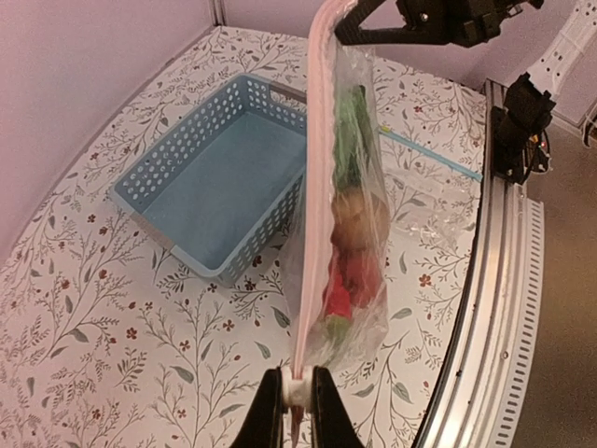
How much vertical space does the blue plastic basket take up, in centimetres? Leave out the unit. 8.4
